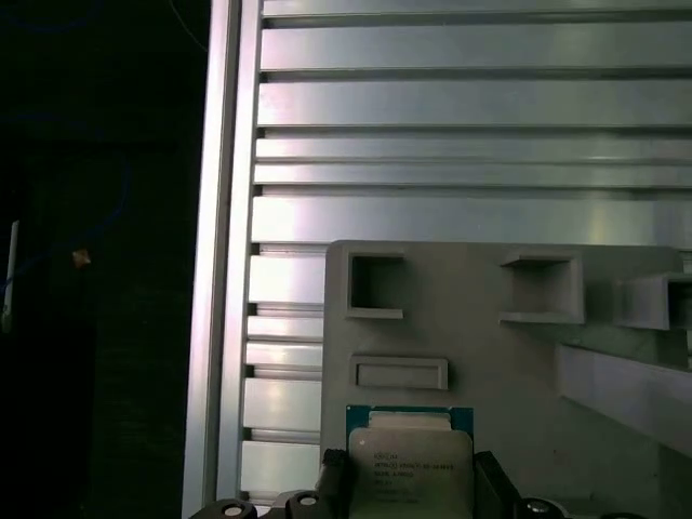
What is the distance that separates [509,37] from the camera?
10.89 inches

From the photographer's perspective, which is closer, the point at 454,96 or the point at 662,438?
the point at 662,438

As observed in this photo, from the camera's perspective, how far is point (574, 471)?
9.75 inches

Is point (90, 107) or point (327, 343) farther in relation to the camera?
point (90, 107)

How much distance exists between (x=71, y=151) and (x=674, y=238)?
1339 millimetres

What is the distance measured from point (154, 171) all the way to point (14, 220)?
0.333m

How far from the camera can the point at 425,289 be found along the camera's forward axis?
0.263 meters

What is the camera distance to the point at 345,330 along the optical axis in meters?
0.265

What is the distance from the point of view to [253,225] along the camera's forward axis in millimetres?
283

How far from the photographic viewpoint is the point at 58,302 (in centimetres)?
112.5

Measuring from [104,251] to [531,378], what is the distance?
3.799ft

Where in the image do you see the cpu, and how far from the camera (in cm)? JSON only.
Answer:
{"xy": [411, 460], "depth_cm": 12.6}

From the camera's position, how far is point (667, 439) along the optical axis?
0.519 ft

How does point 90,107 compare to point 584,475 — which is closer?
point 584,475

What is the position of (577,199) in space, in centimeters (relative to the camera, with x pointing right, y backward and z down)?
(14.5, -26.5, -4.1)

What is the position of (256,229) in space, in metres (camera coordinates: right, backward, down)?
(-0.059, -0.282, -0.023)

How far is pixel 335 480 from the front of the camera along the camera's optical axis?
0.116 metres

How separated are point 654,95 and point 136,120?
1201 millimetres
